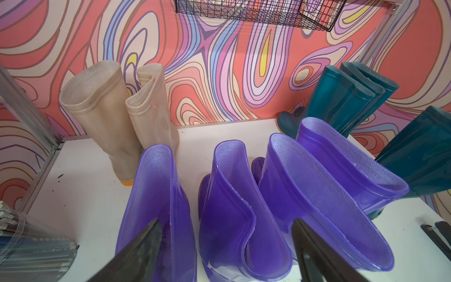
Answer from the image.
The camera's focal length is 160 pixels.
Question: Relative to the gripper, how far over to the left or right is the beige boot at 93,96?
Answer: 0.221 m to the left.

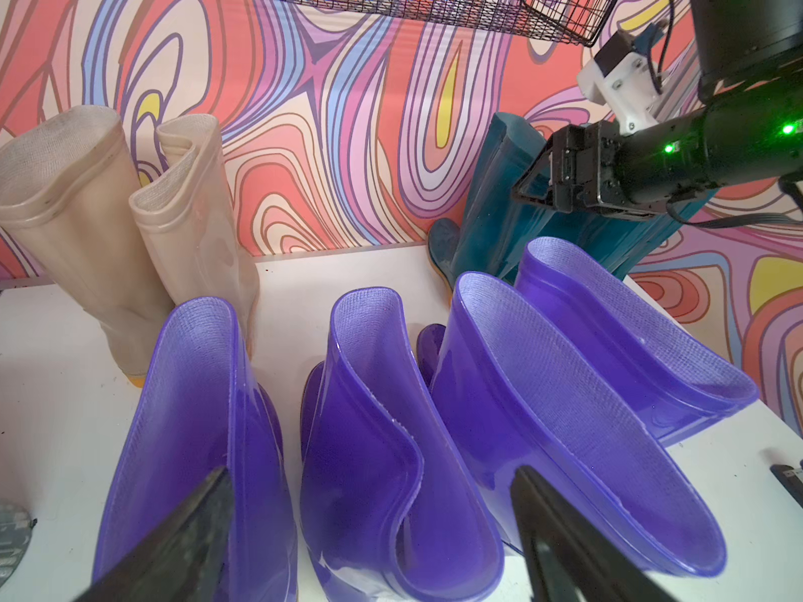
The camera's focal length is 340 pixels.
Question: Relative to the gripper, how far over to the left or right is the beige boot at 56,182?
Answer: 0.229 m to the left.

